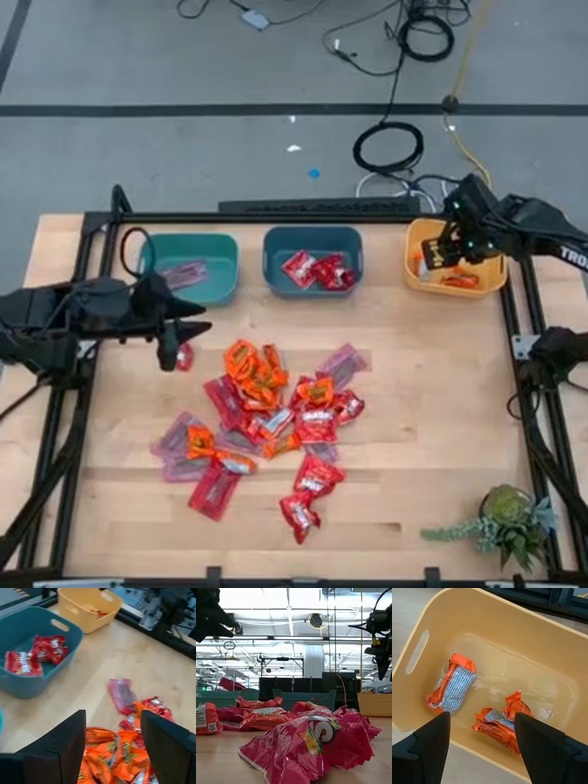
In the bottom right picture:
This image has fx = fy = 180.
What's the range from the camera to pixel column 418, row 685?
7.6 inches
Give me the range from the camera to the yellow bin located at column 454, row 620.
7.6 inches
Camera distance of pixel column 432, row 614?
6.2 inches
How far back from pixel column 551, row 731 is pixel column 439, row 619 along the optical axis?
3.5 inches
Measure the straight-line distance from pixel column 518, row 684 to the yellow bin located at column 454, row 620.
4.3 inches
